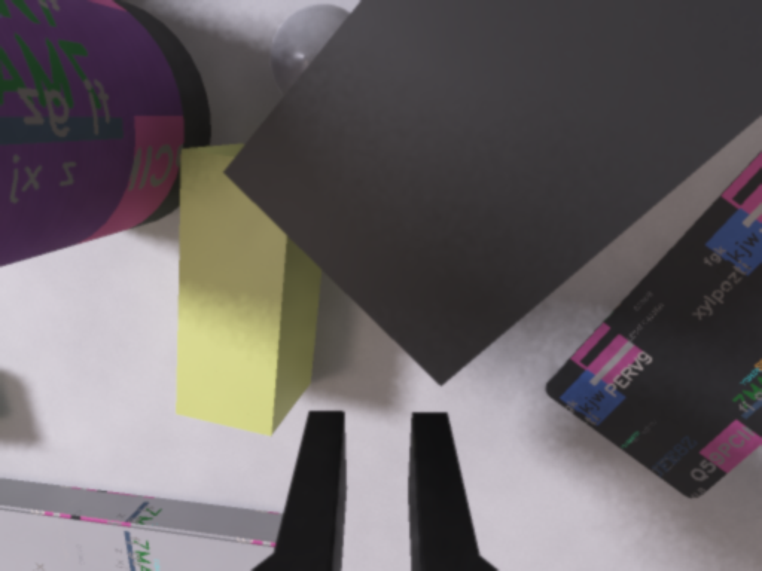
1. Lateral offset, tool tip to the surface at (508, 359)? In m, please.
right by 0.037
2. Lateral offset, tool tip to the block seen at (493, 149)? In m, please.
right by 0.017
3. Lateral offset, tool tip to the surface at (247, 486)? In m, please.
left by 0.045
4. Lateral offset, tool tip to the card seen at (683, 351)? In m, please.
right by 0.081
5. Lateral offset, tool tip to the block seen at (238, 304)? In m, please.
left by 0.034
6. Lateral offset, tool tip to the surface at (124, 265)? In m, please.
left by 0.081
